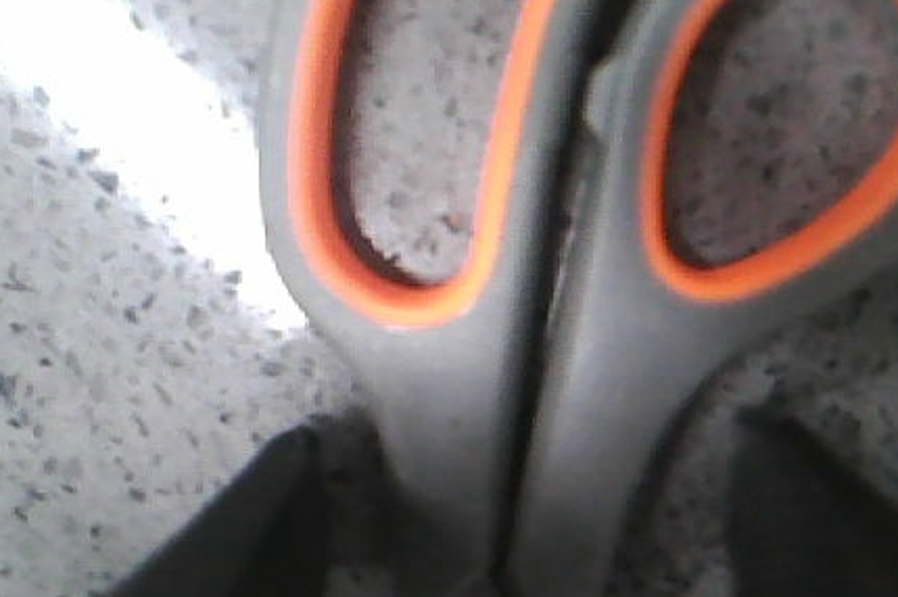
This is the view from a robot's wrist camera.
1. From where this photo was taken, how far away is the scissors at pixel column 533, row 378?
Options: 8 cm | 4 cm | 12 cm | 5 cm
12 cm
